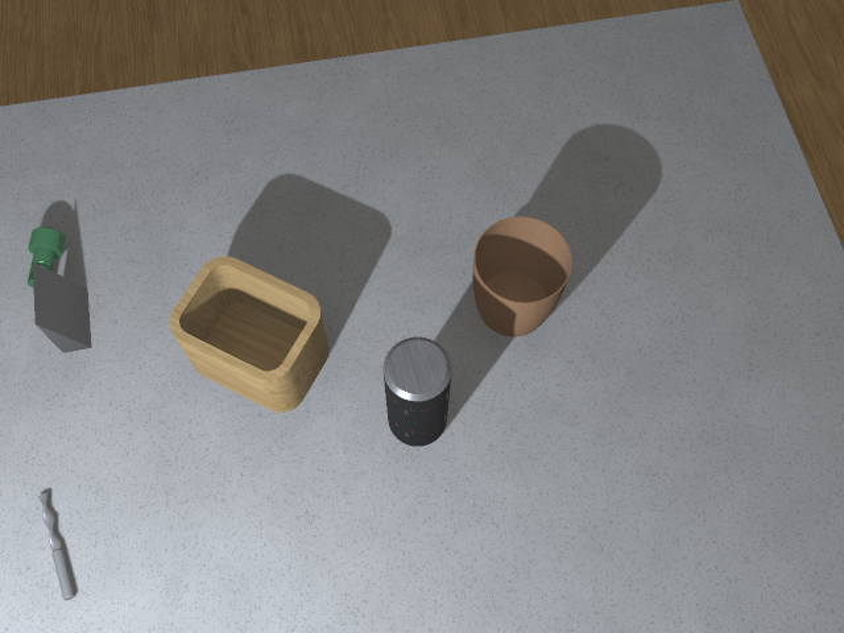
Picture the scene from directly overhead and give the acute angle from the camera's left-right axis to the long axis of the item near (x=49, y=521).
67°
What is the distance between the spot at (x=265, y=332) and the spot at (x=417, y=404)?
212 mm
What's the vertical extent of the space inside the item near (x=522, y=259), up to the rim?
89 mm
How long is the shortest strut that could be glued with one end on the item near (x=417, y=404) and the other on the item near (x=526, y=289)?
77 mm
